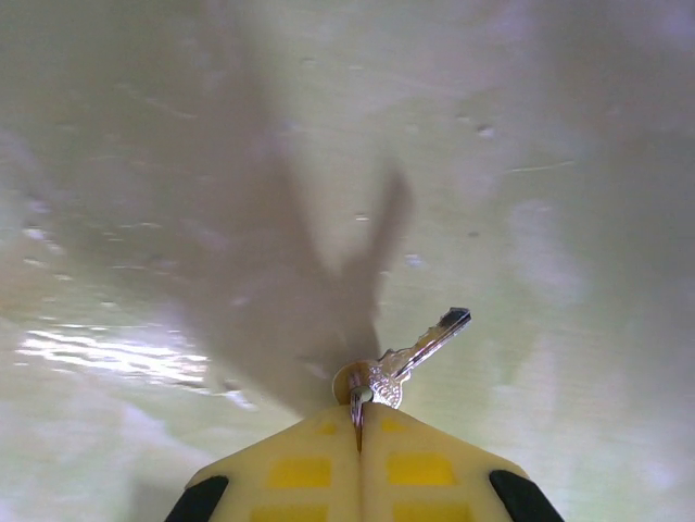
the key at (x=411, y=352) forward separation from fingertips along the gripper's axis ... 8 millimeters
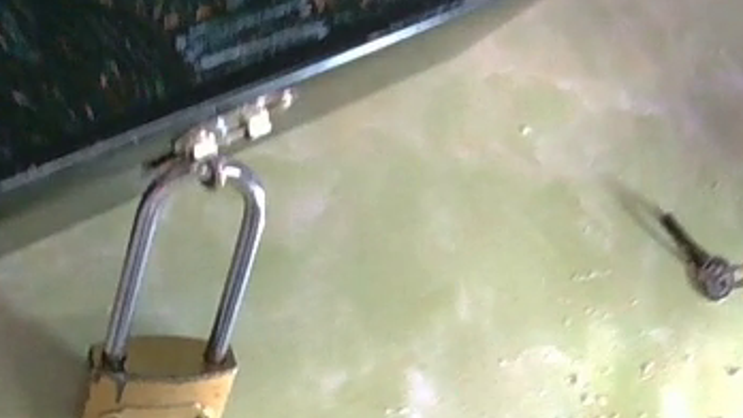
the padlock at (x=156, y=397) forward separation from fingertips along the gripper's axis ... 50 millimeters
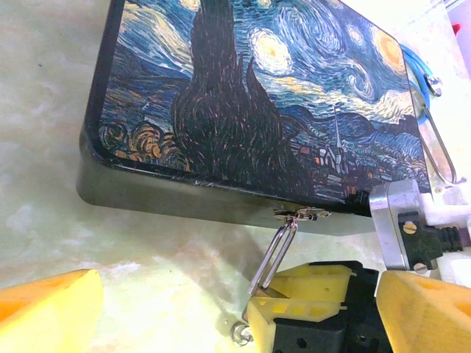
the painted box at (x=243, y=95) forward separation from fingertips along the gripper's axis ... 83 millimeters
